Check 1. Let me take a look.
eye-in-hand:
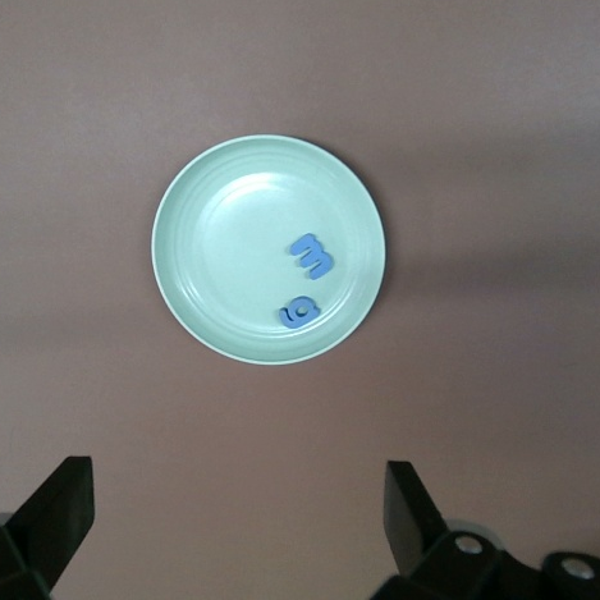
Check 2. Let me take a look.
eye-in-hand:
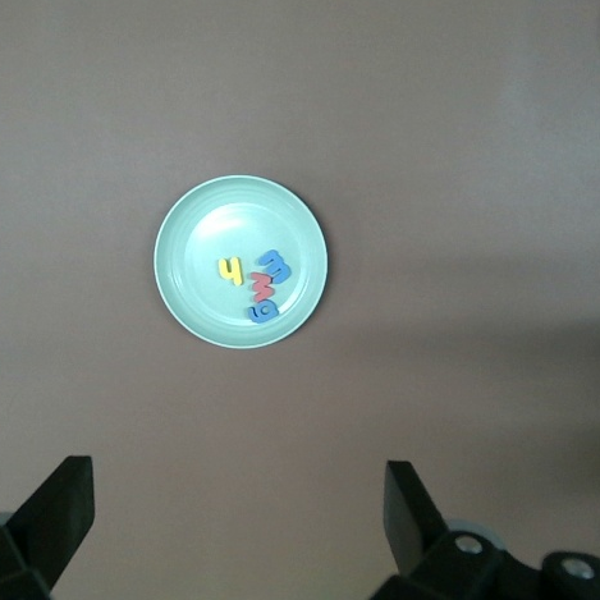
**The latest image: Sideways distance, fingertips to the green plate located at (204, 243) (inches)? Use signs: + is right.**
-2.8

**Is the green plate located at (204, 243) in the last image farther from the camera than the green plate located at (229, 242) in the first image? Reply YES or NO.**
YES

